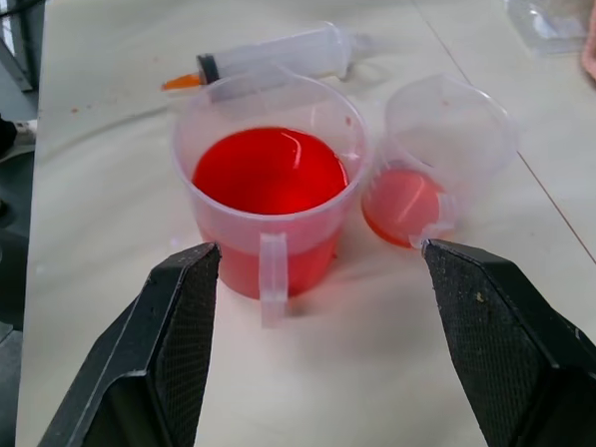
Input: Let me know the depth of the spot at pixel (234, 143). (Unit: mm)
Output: ~218 mm
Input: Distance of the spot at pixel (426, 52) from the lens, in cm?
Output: ~38.5 cm
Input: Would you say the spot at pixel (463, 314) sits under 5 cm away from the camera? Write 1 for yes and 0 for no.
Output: 0
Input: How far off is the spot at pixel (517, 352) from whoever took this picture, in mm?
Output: ~64 mm
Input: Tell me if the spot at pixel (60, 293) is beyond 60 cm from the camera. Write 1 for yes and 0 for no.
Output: 0
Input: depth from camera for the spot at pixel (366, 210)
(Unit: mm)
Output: ~277 mm
